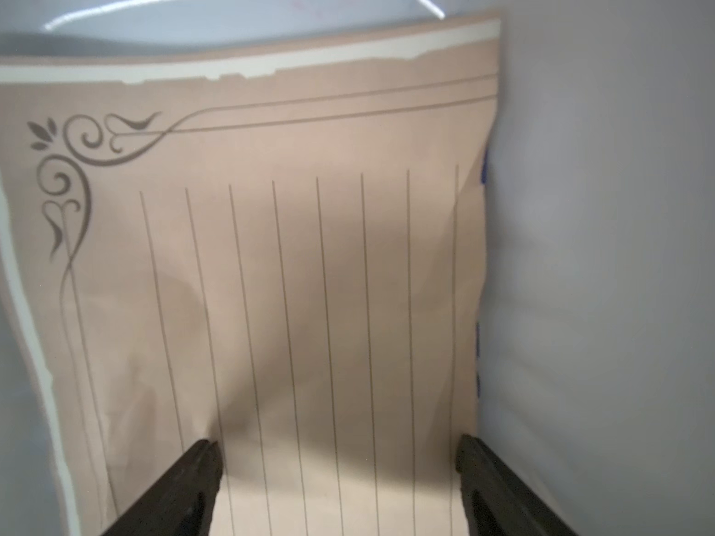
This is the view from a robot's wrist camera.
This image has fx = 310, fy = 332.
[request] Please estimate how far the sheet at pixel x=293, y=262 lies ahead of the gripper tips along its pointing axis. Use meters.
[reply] Roughly 0.019 meters ahead of the tips.
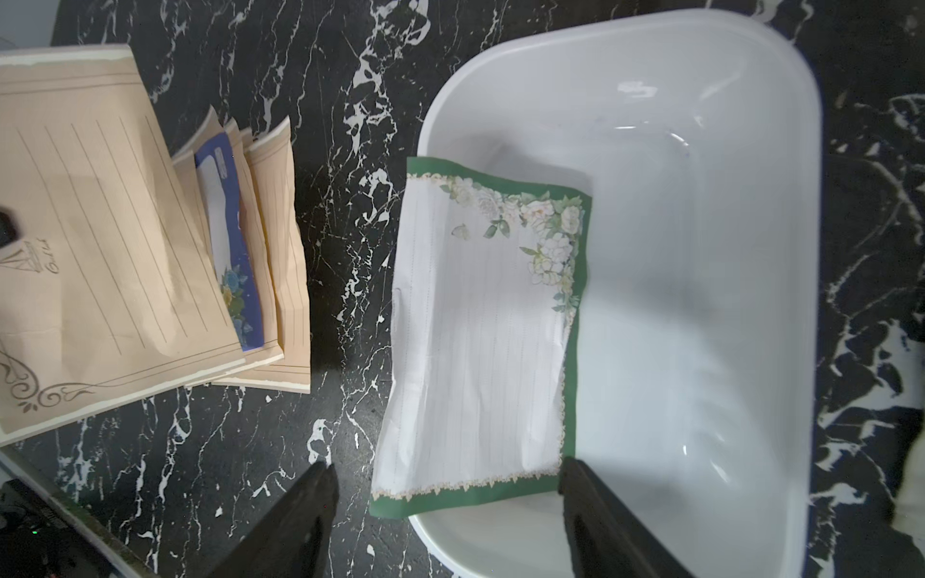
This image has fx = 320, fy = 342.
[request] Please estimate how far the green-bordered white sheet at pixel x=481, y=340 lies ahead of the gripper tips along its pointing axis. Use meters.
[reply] Roughly 0.090 meters ahead of the tips.
